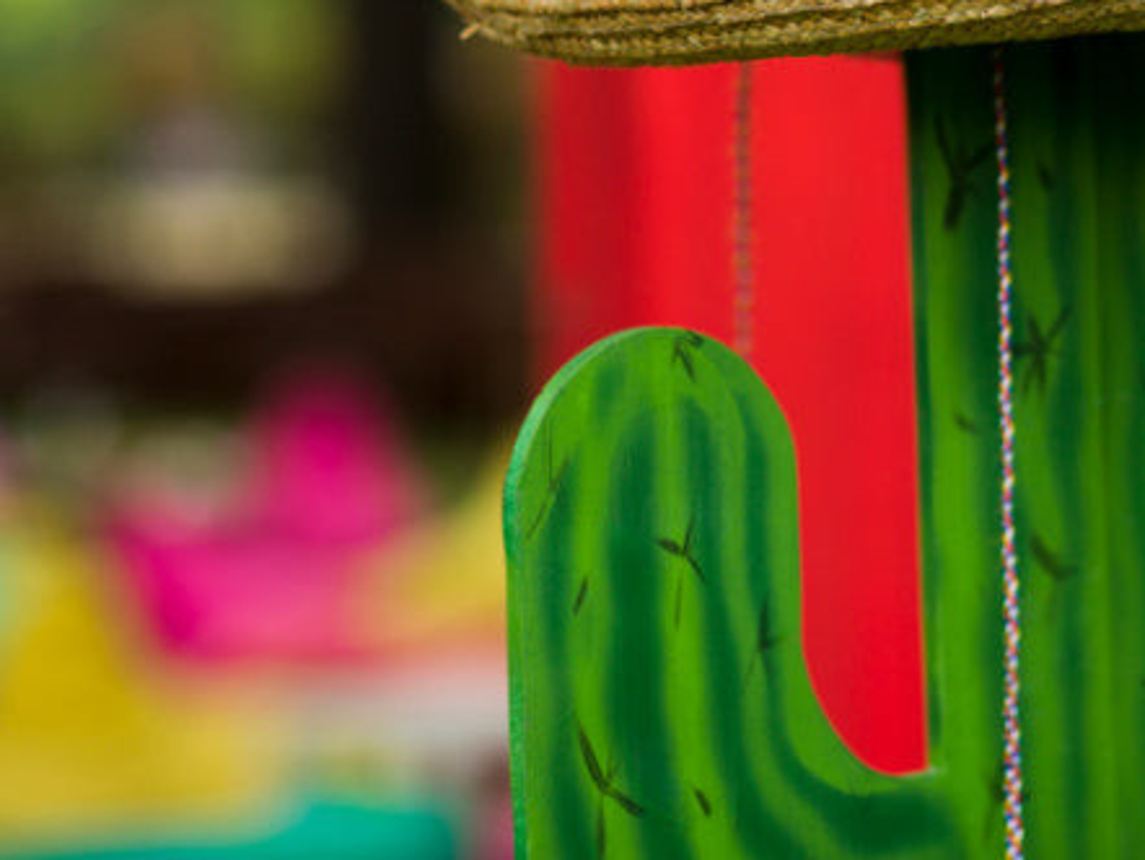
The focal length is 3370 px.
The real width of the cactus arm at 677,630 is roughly 0.10 metres.
